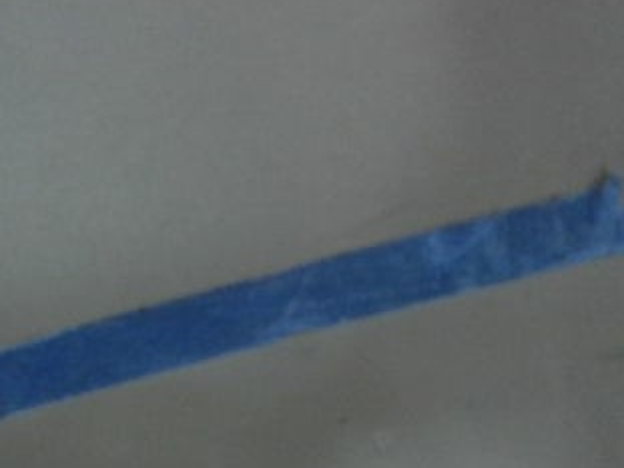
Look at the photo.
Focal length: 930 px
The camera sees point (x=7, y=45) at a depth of 4.7 inches.
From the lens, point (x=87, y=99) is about 4.8 inches away.
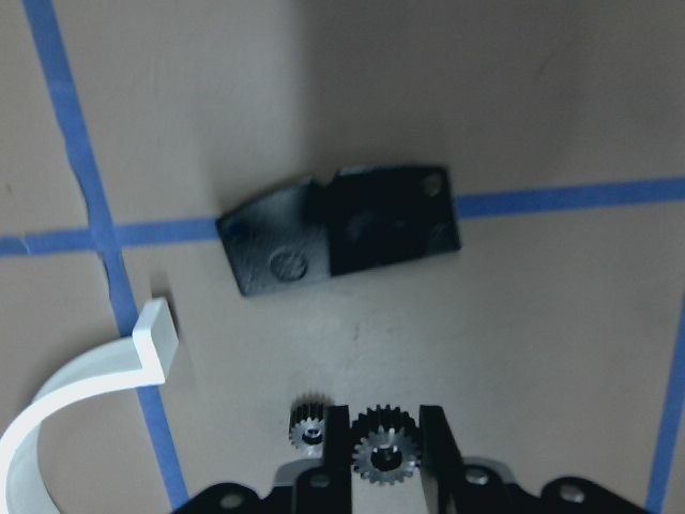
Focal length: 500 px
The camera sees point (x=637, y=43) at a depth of 7.0 inches.
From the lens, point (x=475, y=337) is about 8.6 inches away.
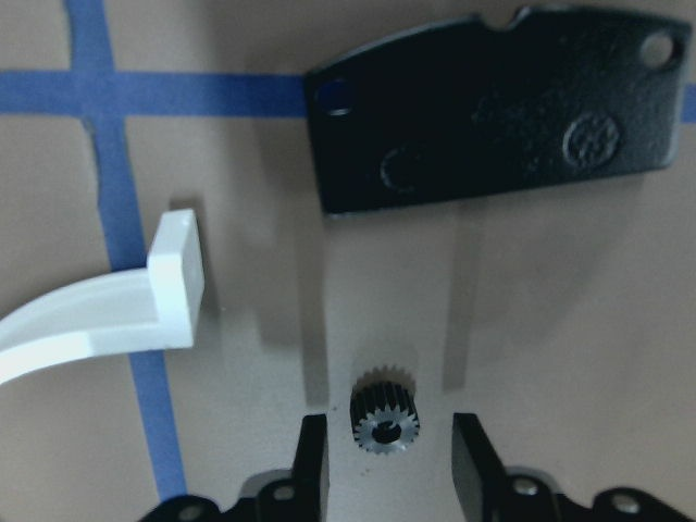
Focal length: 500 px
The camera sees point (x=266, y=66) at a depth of 4.6 inches.
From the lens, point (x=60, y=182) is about 4.9 inches away.
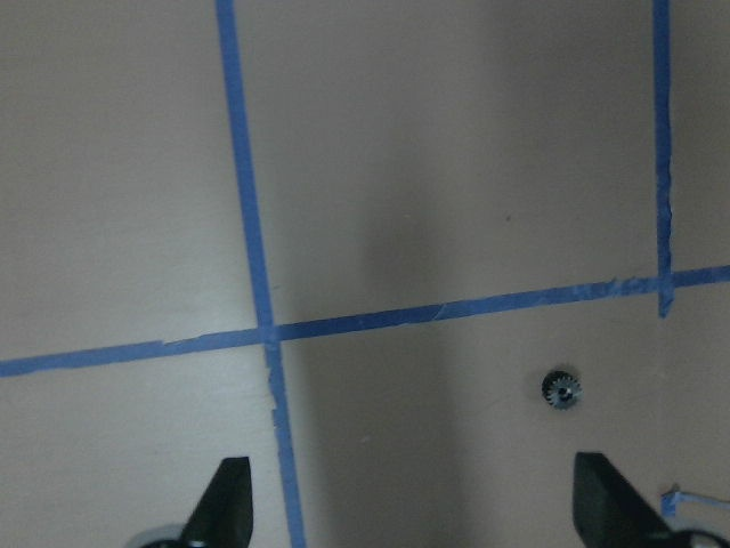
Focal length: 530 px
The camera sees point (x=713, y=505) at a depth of 13.7 inches.
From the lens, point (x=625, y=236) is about 12.6 inches away.
